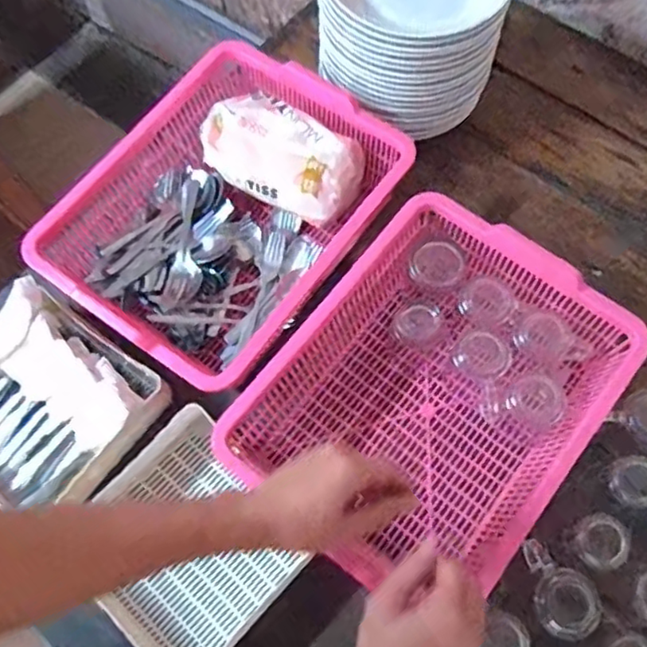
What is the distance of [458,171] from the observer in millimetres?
836

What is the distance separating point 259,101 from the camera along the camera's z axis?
0.796m

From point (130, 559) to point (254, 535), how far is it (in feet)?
0.292

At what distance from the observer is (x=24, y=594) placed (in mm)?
405

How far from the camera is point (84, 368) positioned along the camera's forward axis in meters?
0.710

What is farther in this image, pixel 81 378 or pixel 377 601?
pixel 81 378

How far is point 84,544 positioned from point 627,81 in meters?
0.961

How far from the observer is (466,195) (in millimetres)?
831

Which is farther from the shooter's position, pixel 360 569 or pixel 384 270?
pixel 384 270

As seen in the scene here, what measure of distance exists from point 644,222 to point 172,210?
62.5 cm

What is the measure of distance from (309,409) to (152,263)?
0.264 m

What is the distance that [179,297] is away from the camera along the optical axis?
76.8 centimetres

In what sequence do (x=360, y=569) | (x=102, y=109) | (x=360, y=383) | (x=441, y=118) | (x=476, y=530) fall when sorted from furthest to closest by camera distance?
1. (x=102, y=109)
2. (x=441, y=118)
3. (x=360, y=383)
4. (x=476, y=530)
5. (x=360, y=569)

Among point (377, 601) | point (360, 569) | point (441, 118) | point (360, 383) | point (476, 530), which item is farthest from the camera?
point (441, 118)

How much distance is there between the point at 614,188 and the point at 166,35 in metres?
1.487

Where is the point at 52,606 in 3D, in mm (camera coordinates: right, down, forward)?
(-181, 190, 421)

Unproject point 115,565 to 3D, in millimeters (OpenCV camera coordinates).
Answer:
(-143, 168, 433)

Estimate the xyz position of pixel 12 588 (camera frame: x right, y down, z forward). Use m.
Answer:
(-0.196, 0.168, 0.400)

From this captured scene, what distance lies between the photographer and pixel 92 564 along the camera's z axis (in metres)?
0.423

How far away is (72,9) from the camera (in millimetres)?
2010

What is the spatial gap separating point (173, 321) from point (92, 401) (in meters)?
0.129

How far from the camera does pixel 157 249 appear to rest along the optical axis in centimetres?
79.0

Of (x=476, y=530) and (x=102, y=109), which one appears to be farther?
(x=102, y=109)
